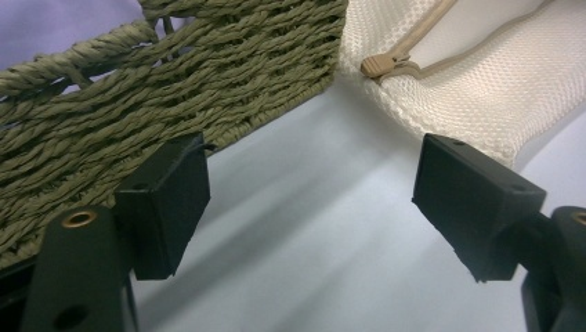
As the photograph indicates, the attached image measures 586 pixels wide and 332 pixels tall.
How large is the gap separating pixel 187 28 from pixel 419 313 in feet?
0.441

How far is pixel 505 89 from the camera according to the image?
18.4 cm

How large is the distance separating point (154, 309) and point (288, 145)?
9.3 cm

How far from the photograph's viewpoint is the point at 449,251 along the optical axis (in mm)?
131

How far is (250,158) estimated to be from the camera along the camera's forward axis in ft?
0.497

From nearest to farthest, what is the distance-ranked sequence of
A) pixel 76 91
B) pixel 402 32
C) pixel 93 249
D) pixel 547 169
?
pixel 93 249 < pixel 76 91 < pixel 547 169 < pixel 402 32

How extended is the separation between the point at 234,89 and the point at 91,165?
63 mm

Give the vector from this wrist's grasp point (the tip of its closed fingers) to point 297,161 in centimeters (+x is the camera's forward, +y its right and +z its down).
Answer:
(4.5, -0.2, 0.2)

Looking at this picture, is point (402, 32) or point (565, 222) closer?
point (565, 222)

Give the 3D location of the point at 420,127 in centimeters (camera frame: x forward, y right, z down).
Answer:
(15.9, 6.8, -2.0)

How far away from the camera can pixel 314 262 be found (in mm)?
125

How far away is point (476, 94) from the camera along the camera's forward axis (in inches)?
7.10

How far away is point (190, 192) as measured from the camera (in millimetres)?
92

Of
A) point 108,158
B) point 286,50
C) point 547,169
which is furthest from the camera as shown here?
point 547,169

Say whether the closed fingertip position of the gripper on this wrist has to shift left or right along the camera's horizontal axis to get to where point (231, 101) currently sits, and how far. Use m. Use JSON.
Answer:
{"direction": "left", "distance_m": 0.032}

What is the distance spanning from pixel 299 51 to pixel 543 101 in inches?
6.01

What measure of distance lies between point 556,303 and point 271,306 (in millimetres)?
86

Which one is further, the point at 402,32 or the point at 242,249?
the point at 402,32

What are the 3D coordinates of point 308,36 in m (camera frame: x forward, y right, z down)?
(0.143, 0.007, -0.062)

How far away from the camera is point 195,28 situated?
0.101 metres

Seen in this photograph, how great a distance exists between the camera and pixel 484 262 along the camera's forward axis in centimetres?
7.5

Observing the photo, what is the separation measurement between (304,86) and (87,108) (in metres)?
0.102

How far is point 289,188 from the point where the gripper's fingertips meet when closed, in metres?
0.039

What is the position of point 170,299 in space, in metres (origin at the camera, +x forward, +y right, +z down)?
(0.113, -0.046, 0.050)

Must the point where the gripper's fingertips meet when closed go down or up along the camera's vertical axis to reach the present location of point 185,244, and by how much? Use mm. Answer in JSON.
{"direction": "down", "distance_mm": 28}

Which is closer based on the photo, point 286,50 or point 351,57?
point 286,50

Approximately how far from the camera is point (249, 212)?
0.135 metres
